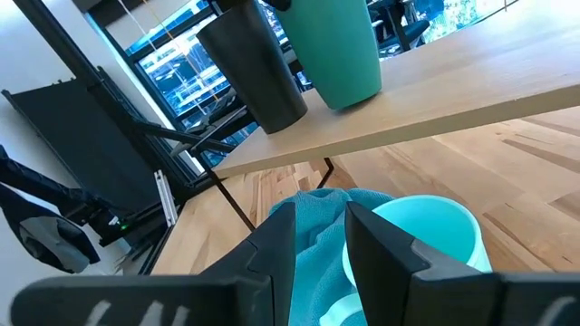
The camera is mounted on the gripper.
Q1. How far is the mug near (430, 216) laterally from where the fingertips are?
A1. right by 9.0 centimeters

Q2. If I'm looking through this camera, how far away is the mug near (430, 216)?
A2. 21.9 centimeters

Q3. How much higher or lower than the tool line is the mug near (430, 216), as seen by the wrist camera?
A3. down by 5.9 centimeters

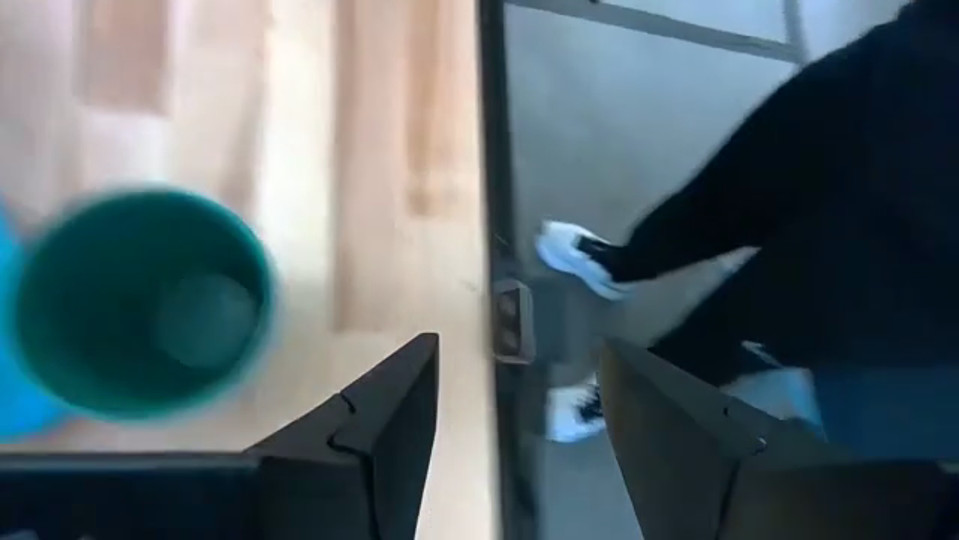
Q4. How far is the green cup laterally from where the fingertips are?
A4. left by 16.8 centimeters

Q5. If I'm looking through this camera, how far away is the green cup?
A5. 22.4 centimeters

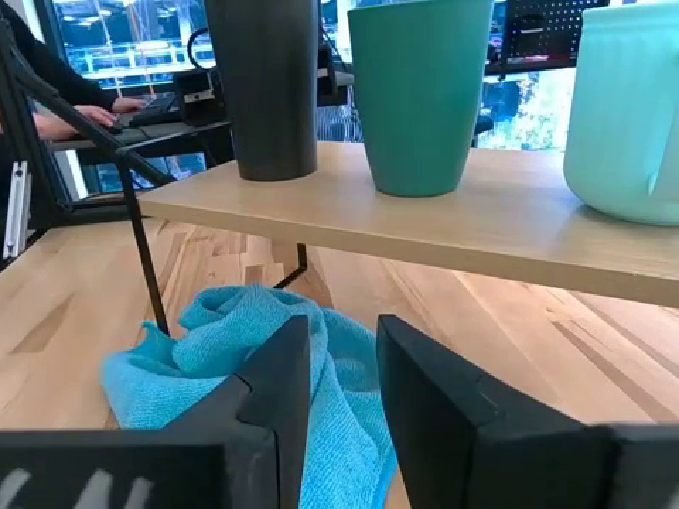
Q6. How far is the mug near (655, 170) laterally from where the fingertips are?
A6. right by 13.9 centimeters

Q7. If I'm looking through this camera, how far away is the green cup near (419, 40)?
A7. 22.8 centimeters

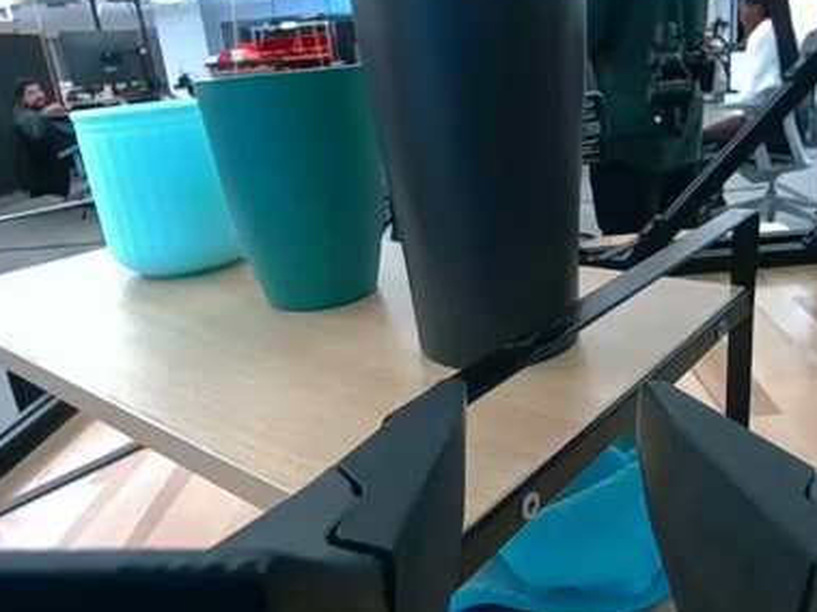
Q8. How far is the green cup laterally from where the fingertips are?
A8. left by 9.6 centimeters

Q9. If I'm looking through this camera, how far away is the green cup?
A9. 27.9 centimeters

